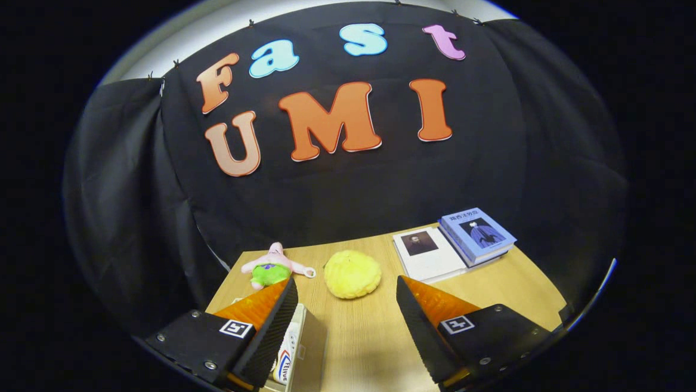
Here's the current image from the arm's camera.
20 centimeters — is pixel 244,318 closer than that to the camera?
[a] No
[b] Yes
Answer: [b]
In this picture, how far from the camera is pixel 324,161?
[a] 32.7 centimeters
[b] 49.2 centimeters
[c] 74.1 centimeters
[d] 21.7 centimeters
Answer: [c]
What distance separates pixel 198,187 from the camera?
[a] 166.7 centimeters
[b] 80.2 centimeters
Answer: [b]
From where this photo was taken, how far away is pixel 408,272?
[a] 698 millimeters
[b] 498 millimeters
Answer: [b]
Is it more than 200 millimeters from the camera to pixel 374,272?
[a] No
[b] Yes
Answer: [b]
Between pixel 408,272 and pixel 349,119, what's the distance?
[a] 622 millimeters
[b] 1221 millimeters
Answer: [a]
